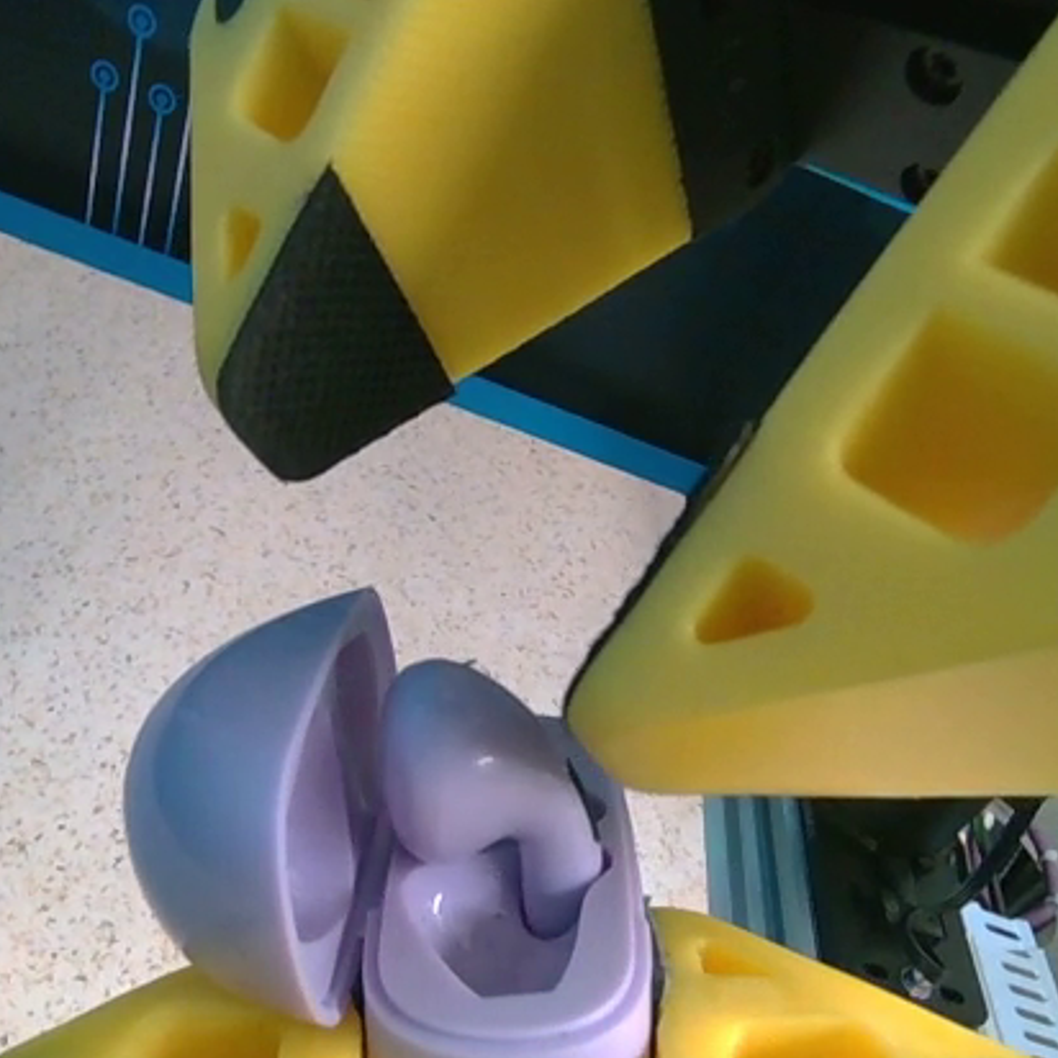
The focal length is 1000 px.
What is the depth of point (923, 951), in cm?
41.5
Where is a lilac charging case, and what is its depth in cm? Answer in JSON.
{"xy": [504, 1033], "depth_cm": 6.2}
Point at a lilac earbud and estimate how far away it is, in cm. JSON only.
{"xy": [476, 776], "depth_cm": 7.1}
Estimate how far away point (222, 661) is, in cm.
7.7
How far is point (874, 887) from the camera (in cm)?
43.7
